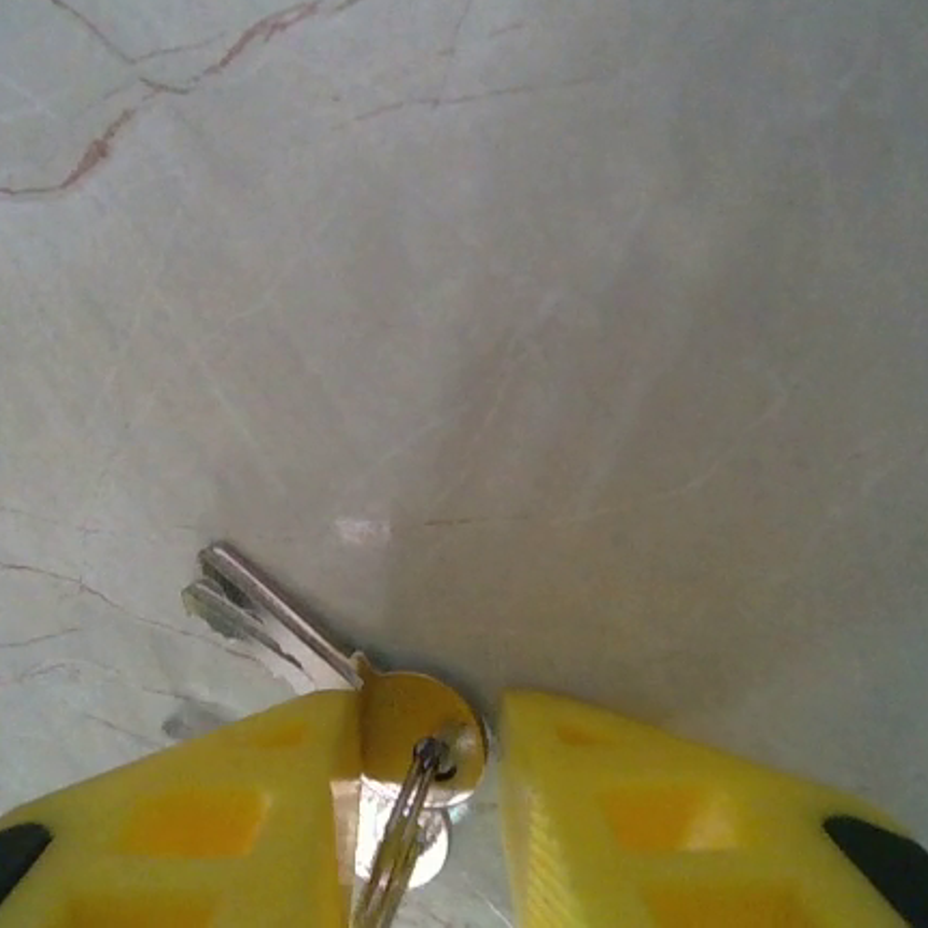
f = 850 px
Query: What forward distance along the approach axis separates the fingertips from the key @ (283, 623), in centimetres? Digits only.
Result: 1.0
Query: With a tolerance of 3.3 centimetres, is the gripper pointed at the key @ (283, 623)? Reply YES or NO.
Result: YES
